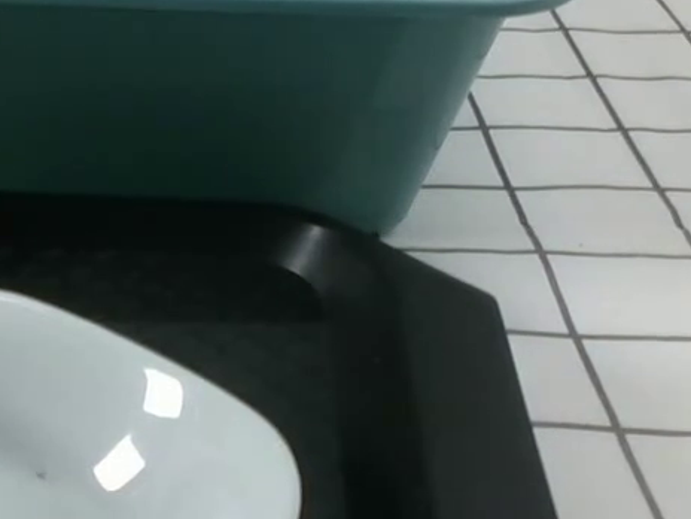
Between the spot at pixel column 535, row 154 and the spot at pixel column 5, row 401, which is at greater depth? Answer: spot at pixel column 535, row 154
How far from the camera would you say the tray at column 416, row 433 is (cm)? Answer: 28.9
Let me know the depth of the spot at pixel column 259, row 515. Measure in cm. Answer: 26.5
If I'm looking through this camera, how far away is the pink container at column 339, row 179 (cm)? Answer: Not found
